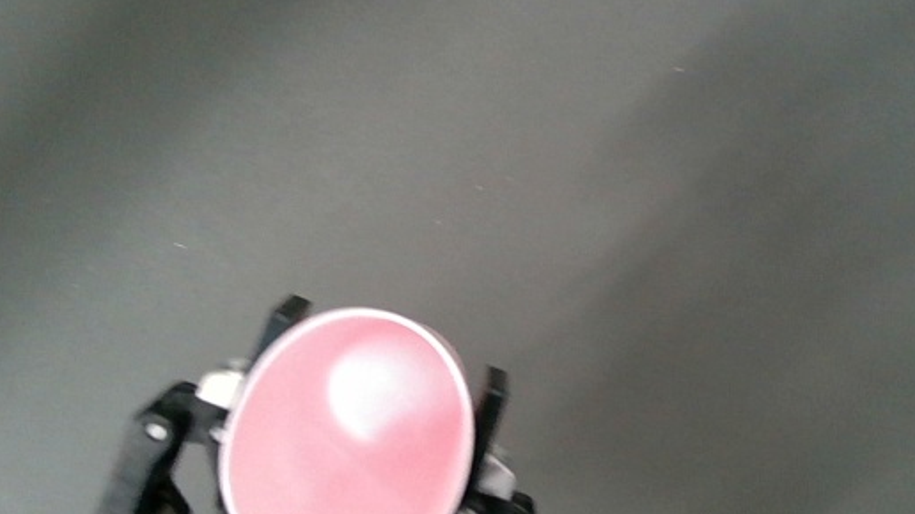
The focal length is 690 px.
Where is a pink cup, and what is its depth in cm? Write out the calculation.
Position in the image: (348, 429)
Edges: (241, 394), (460, 499)
Size in pixels = √((460 − 241)² + (499 − 394)²) = 243 px
Actual size ≈ 7.0 cm
Depth = focal length × actual size ÷ size in pixels = 690 × 7.0 ÷ 243 = 19.9 cm
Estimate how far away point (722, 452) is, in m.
0.587
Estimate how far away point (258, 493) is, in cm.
19.7
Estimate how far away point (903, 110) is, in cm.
47.3
